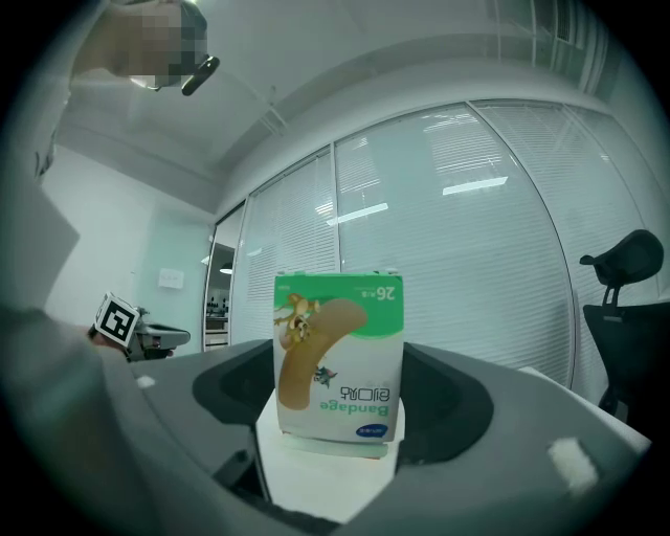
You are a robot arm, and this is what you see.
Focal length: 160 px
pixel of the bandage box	(341, 356)
